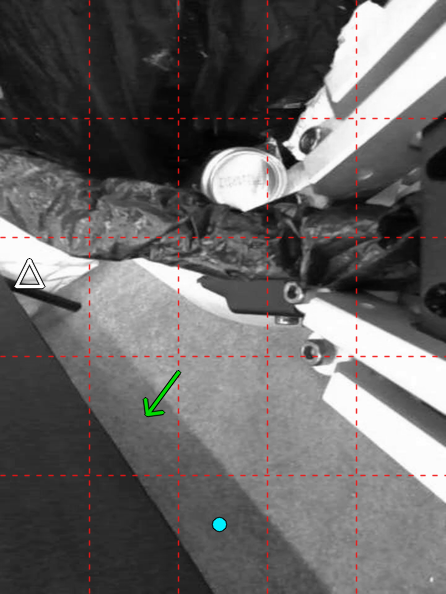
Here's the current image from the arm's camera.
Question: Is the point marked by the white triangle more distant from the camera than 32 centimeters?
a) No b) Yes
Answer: b

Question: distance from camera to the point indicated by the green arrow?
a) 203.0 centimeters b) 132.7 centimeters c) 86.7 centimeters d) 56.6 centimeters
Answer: d

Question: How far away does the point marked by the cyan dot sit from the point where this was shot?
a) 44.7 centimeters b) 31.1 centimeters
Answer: a

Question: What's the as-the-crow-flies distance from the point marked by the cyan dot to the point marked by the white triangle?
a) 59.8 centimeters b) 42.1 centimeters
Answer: a

